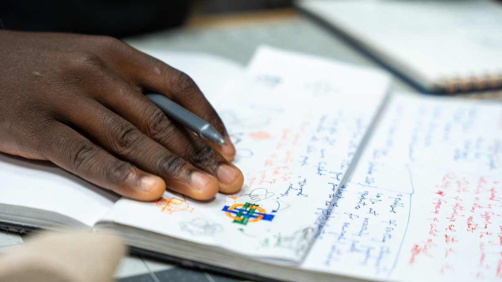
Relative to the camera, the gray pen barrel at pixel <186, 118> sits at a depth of 35.7 cm.
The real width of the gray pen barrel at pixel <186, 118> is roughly 0.9 cm.
